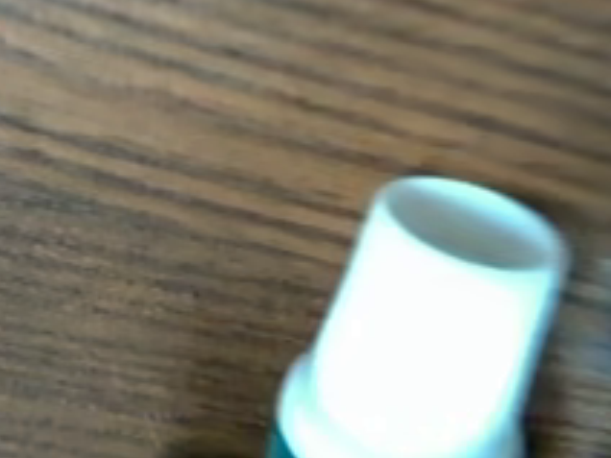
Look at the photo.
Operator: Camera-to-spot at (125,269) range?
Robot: ~0.097 m.
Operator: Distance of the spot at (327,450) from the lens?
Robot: ~0.082 m.
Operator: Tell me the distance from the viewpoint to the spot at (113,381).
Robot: ~0.102 m.
